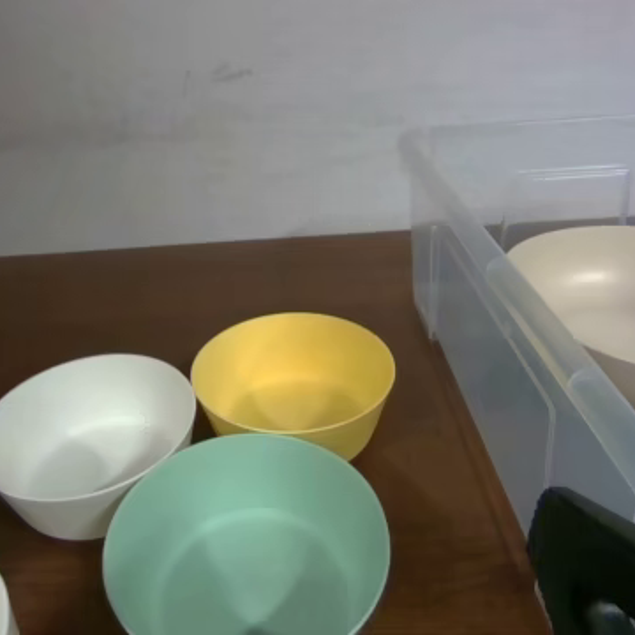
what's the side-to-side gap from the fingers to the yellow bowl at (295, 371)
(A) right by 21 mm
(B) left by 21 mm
A
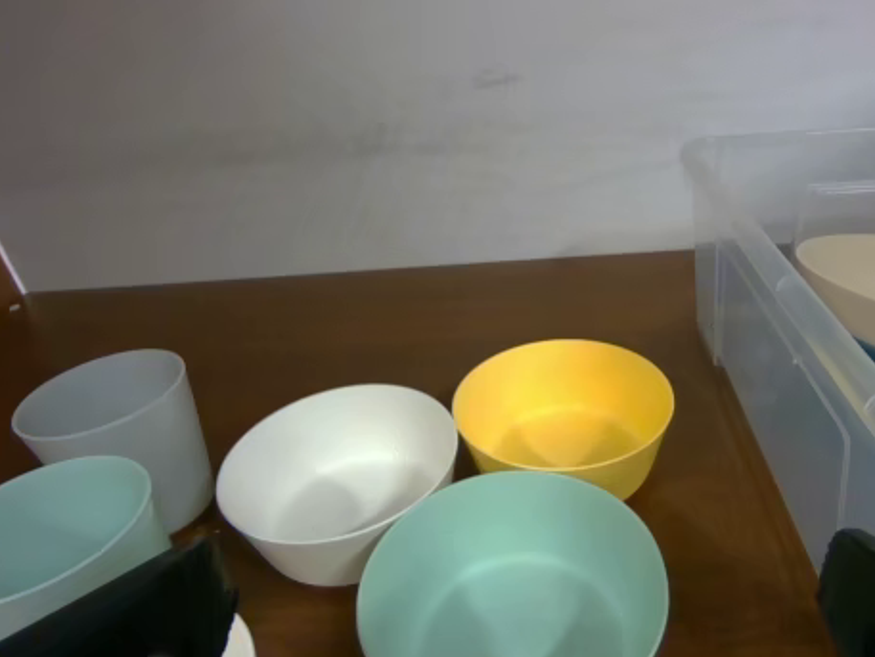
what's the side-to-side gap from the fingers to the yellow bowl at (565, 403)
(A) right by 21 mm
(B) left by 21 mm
A
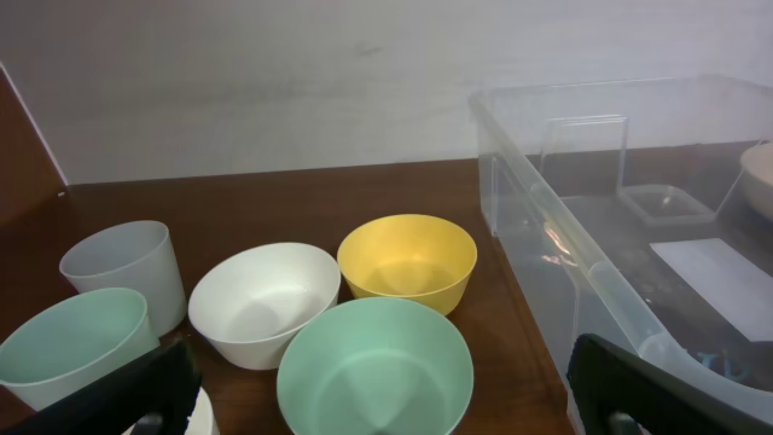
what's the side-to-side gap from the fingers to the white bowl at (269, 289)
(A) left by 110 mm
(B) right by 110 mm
A
